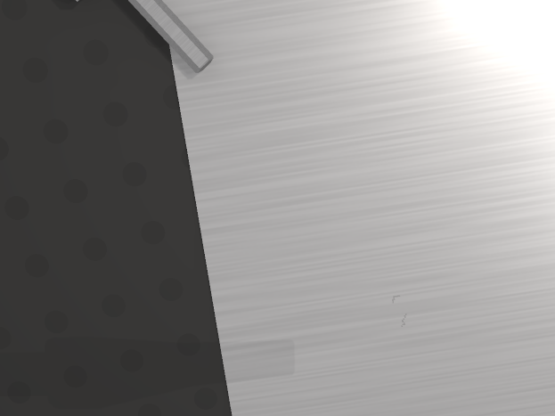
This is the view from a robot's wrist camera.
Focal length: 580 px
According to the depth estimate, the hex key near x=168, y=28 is 15 centimetres from the camera.
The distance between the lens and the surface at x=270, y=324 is 16 centimetres.
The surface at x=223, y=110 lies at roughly 15 centimetres from the camera.
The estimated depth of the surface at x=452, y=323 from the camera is 16 centimetres.
